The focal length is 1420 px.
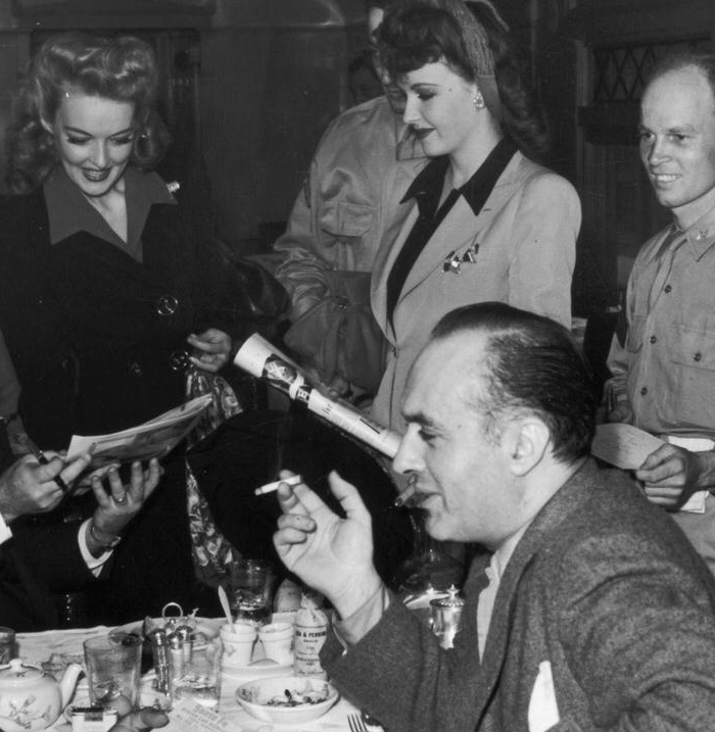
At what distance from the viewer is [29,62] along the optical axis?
3934 mm

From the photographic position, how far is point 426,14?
3.42 m

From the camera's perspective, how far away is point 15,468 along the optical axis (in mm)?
2803

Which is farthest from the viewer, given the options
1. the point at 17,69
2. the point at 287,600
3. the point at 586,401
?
the point at 17,69

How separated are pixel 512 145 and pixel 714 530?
1.06 metres

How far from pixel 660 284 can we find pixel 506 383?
137 cm

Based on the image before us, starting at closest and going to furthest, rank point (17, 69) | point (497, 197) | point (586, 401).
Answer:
point (586, 401) → point (497, 197) → point (17, 69)

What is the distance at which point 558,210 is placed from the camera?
10.9ft

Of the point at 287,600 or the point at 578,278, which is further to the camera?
the point at 578,278

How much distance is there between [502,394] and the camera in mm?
1800

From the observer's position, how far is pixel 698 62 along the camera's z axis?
122 inches

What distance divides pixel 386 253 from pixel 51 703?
5.69 feet

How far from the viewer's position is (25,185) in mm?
3721

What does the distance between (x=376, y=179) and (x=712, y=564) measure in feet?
4.57

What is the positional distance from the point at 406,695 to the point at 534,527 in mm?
422

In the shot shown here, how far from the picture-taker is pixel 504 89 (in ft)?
11.2

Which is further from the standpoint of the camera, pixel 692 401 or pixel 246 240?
pixel 246 240

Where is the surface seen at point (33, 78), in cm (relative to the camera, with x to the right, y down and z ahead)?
(-88, -78, 386)

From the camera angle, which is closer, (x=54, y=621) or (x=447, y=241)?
(x=54, y=621)

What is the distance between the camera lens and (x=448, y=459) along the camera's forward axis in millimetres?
1834

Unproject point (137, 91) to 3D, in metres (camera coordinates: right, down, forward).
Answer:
(-0.59, -0.74, 3.83)

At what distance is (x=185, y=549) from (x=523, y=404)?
5.59 ft

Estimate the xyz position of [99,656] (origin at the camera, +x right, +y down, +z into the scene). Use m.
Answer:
(-0.41, 0.46, 2.22)
